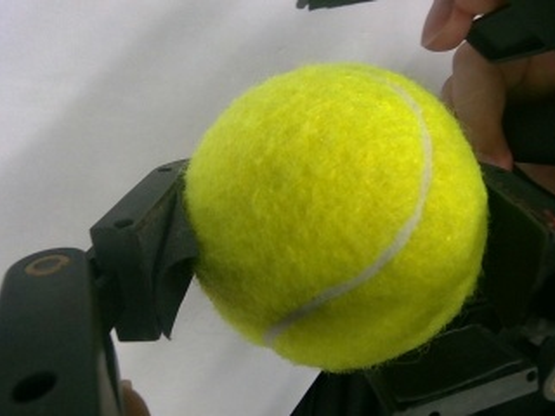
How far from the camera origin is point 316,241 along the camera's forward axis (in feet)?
0.215

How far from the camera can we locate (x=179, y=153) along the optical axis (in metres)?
0.171

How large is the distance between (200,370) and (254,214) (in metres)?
0.145

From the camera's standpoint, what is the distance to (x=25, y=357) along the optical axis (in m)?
0.051

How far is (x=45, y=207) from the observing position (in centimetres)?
15.7

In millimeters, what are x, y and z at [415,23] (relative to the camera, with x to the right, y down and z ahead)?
(77, -103, 203)

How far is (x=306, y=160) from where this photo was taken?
66 mm

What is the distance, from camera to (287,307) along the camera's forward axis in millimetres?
72

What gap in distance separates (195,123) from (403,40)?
123 millimetres

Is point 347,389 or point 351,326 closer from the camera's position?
point 351,326

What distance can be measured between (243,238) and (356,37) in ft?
0.524

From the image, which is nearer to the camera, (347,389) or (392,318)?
(392,318)

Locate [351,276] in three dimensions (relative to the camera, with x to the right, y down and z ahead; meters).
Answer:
(0.013, 0.012, 0.065)

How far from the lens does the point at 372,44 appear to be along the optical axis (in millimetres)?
196

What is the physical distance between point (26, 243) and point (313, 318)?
0.135 metres

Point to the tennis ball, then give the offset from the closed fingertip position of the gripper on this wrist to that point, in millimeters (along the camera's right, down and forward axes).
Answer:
(337, 215), offset (-4, 6, -43)

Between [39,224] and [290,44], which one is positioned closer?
[39,224]

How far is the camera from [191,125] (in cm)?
17.1
